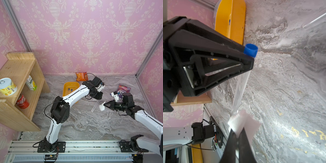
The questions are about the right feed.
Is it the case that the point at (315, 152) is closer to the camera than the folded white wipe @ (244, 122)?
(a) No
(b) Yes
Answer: (a)
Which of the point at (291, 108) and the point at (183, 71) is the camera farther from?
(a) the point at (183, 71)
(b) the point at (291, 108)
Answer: (b)
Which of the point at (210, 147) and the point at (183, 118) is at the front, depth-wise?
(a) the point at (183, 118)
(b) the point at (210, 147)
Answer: (b)
